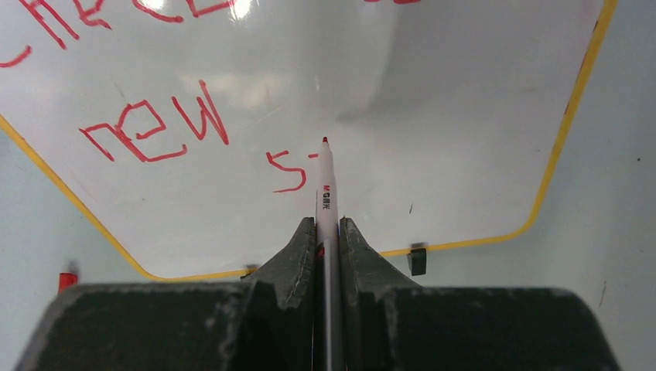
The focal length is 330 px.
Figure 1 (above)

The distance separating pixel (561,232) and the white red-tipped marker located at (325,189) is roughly 27 cm.
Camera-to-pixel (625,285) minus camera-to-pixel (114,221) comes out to 4 cm.
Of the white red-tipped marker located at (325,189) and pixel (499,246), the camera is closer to the white red-tipped marker located at (325,189).
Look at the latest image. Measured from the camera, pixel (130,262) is 29 cm away.
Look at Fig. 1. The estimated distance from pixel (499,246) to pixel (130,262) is 33 cm.
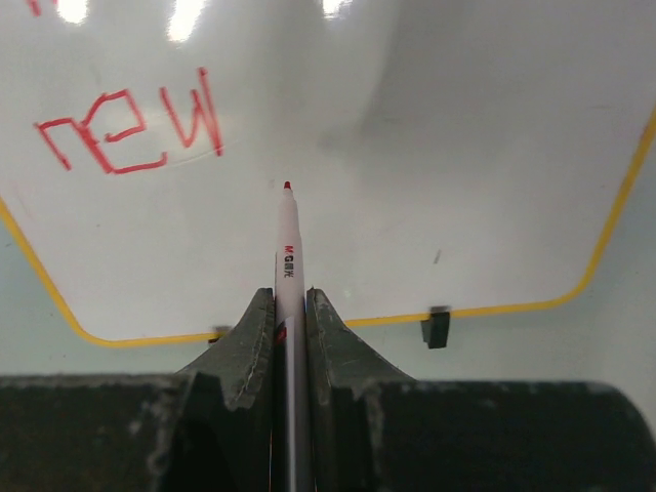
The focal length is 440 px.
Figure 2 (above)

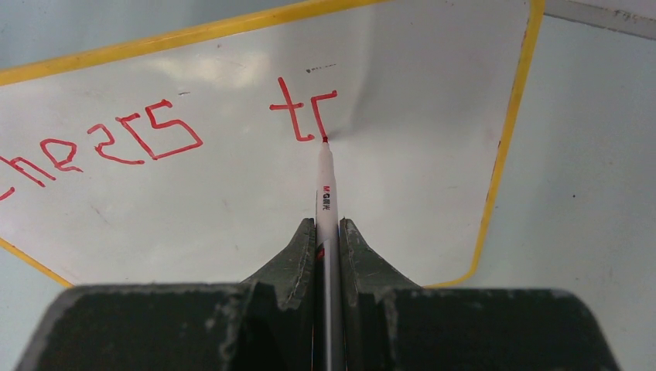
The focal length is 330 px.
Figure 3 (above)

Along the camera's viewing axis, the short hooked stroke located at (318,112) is 18 cm out.
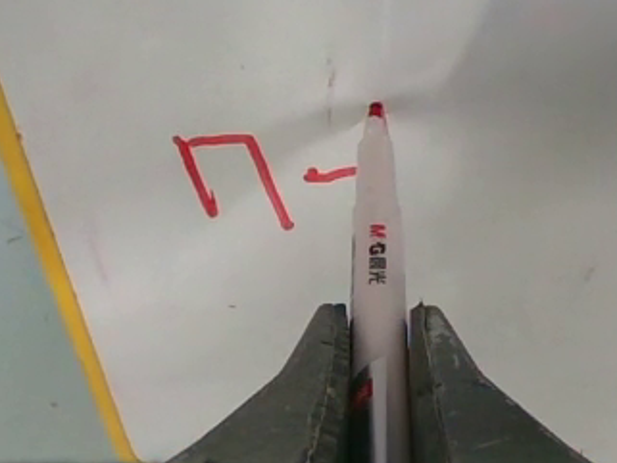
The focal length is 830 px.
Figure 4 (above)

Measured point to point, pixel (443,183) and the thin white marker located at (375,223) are 5 cm apart.
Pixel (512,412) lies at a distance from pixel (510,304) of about 15 cm.
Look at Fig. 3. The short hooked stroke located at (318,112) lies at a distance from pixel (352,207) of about 8 cm.
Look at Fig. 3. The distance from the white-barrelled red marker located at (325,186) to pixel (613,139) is 37 cm.
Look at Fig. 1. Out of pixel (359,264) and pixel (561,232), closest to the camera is pixel (359,264).
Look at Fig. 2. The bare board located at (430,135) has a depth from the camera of 23 cm.
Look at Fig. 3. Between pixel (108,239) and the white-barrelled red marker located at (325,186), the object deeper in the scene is pixel (108,239).
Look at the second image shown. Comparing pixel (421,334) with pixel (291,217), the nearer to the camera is pixel (291,217).
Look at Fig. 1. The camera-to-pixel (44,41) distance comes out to 17 cm.
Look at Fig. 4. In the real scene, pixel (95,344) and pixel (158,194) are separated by 7 cm, point to point.
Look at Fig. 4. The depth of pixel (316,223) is 22 cm.
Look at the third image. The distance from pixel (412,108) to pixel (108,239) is 23 cm.
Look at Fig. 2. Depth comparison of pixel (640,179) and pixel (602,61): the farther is pixel (640,179).
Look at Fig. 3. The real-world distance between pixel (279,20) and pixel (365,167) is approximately 10 cm.
